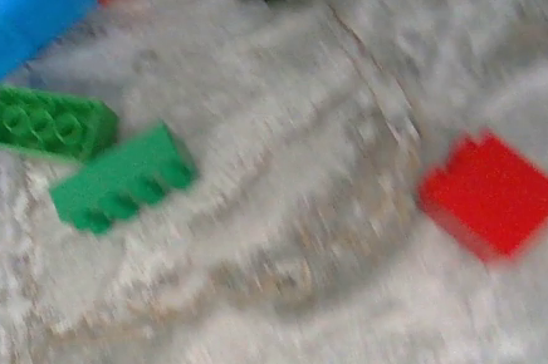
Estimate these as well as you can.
For the square red brick at pixel (493, 193), the width is 4.1 cm.
